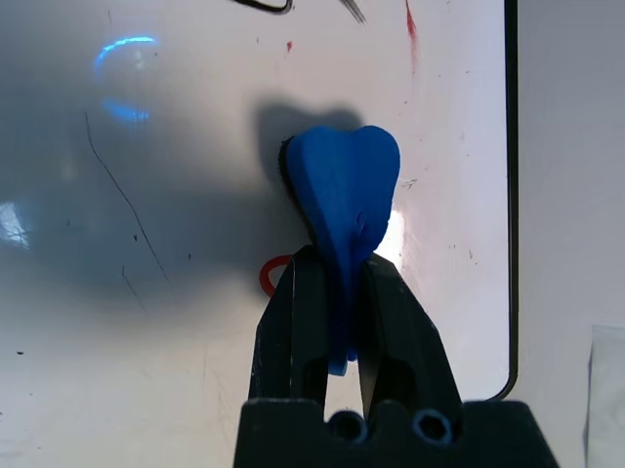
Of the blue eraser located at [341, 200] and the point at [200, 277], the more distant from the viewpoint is the point at [200, 277].
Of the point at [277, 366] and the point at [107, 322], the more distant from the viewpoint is the point at [107, 322].
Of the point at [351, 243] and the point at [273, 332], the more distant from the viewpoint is the point at [351, 243].
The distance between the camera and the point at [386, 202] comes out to 4 inches.
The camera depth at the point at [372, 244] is 4 inches.
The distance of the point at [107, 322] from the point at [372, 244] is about 3 inches.
